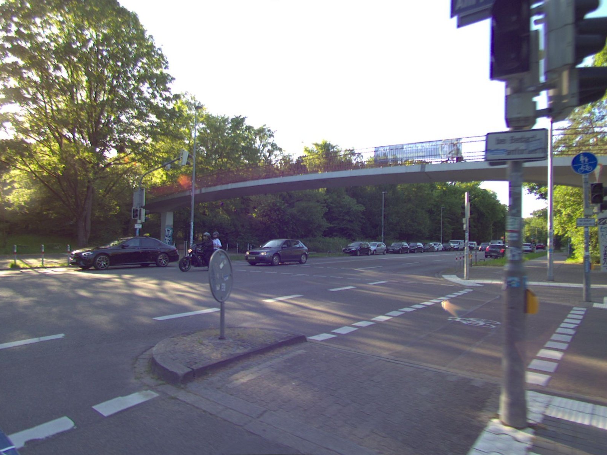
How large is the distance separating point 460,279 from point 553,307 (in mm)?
5926

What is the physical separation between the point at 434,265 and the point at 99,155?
21.9 metres

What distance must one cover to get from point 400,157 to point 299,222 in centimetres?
1694

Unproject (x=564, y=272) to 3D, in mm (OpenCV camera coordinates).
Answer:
(10949, 1857, 16756)

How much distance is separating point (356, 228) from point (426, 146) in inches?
1233

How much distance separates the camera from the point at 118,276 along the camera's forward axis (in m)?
12.1

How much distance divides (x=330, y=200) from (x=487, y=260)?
1154 inches

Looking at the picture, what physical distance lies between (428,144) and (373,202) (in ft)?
145

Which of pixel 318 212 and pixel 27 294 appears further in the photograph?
pixel 318 212

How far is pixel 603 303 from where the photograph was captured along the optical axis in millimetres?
10103

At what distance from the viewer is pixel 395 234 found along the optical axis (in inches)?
2573

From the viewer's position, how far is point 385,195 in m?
63.6

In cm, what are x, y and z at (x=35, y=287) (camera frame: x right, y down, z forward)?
(-672, 146, 905)

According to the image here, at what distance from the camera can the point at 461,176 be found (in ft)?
73.3

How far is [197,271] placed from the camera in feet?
47.5

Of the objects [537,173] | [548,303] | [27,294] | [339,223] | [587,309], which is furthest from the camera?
[339,223]

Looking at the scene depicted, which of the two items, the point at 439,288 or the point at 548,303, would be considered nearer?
the point at 548,303

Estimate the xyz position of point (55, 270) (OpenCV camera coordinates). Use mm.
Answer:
(-9559, 1592, 13953)

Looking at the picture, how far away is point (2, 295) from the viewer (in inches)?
307

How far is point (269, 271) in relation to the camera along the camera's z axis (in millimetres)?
15346

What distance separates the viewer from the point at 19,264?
52.8 feet

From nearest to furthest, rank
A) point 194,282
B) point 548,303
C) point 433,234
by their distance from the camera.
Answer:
1. point 548,303
2. point 194,282
3. point 433,234
